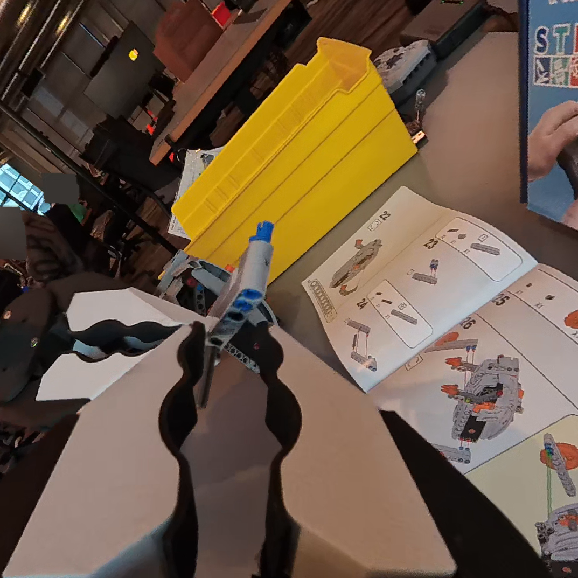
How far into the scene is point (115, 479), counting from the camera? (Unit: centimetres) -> Roughly 7.0 centimetres.
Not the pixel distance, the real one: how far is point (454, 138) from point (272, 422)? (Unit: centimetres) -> Roughly 39.0 centimetres.
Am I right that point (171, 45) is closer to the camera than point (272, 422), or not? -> No.
